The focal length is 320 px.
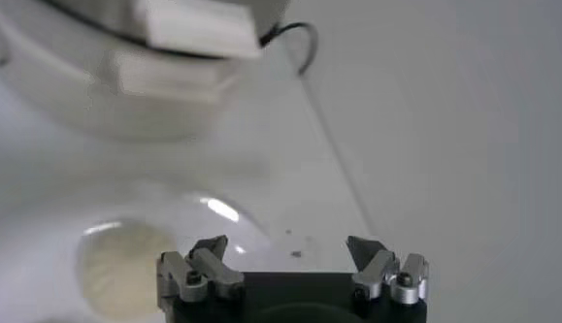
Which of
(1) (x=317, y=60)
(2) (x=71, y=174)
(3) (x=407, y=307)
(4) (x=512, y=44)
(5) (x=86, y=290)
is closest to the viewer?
(3) (x=407, y=307)

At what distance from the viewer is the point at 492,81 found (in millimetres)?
368

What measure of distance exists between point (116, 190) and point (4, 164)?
0.321 feet

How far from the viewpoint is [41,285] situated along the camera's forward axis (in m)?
0.247

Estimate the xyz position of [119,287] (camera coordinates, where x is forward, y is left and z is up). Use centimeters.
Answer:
(27.3, 14.2, -11.1)

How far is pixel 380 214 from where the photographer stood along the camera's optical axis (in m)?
0.454

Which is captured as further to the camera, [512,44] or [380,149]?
[380,149]

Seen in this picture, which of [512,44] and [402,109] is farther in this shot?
[402,109]

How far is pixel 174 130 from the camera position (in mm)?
362

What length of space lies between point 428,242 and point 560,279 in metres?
0.144

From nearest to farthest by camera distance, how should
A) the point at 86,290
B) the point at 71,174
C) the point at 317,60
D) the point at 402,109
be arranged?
the point at 86,290
the point at 71,174
the point at 402,109
the point at 317,60

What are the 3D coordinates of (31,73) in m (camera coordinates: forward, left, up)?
(0.319, 0.257, 0.091)

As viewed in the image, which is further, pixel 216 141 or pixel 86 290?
pixel 216 141

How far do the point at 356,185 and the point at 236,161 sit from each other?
0.593 ft

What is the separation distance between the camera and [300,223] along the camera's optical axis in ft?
1.268

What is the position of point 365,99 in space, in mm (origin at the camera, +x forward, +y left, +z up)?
(519, -136, 100)

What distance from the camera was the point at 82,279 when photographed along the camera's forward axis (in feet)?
0.859

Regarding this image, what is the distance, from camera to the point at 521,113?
1.127 ft

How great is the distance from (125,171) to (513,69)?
42.6 cm

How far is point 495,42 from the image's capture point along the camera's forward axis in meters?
0.367

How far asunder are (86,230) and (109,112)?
131 mm

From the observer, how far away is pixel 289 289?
154 millimetres

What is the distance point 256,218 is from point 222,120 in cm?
13.0
